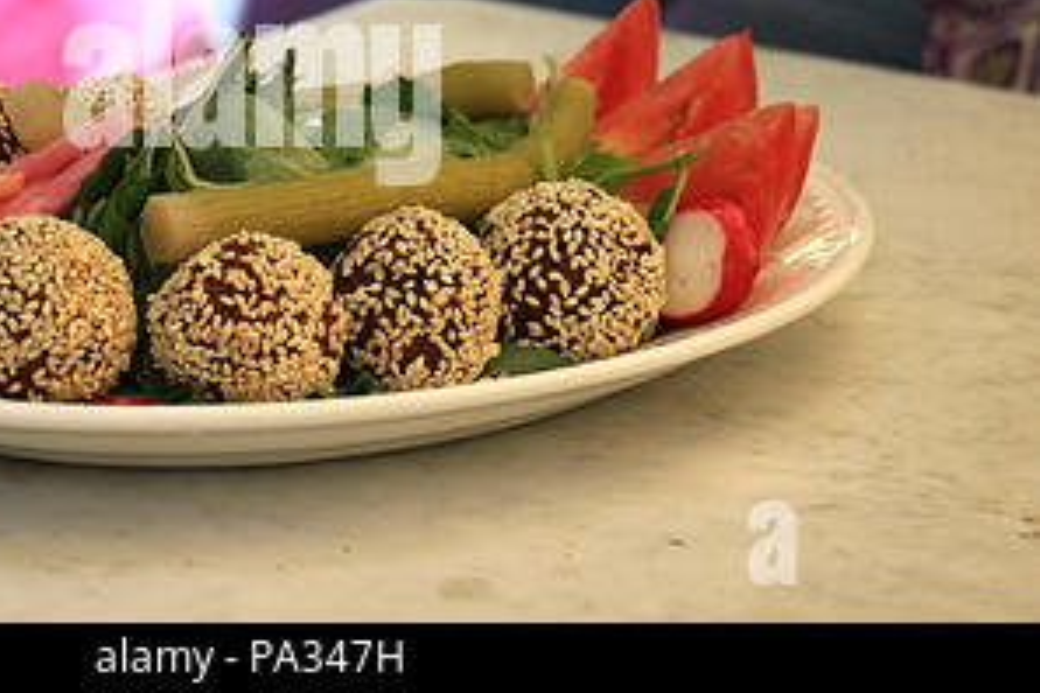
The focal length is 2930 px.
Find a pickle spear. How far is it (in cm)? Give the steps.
Location: (365, 190)
Opposite edges: (145, 243), (590, 134)
Size in pixels = sqrt((590 - 145)^2 + (243 - 134)^2) = 458 px
Real size ≈ 10.6 cm
Depth = focal length * real size / size in pixels = 2930 * 10.6 / 458 = 67.8 cm
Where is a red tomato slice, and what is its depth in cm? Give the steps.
Location: (737, 166)
Opposite edges: (625, 194), (807, 155)
Size in pixels = sqrt((807 - 625)^2 + (194 - 155)^2) = 186 px
Real size ≈ 4.6 cm
Depth = focal length * real size / size in pixels = 2930 * 4.6 / 186 = 72.5 cm
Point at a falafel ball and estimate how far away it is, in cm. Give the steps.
Location: (250, 320)
Opposite edges: (148, 316), (348, 327)
Size in pixels = sqrt((348 - 148)^2 + (327 - 316)^2) = 200 px
Real size ≈ 4.3 cm
Depth = focal length * real size / size in pixels = 2930 * 4.3 / 200 = 63.0 cm
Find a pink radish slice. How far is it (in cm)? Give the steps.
Location: (709, 260)
Opposite edges: (695, 320), (723, 201)
Size in pixels = sqrt((723 - 695)^2 + (320 - 201)^2) = 122 px
Real size ≈ 2.9 cm
Depth = focal length * real size / size in pixels = 2930 * 2.9 / 122 = 69.6 cm
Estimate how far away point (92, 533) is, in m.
0.645
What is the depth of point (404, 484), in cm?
66.8
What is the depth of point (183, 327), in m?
0.638
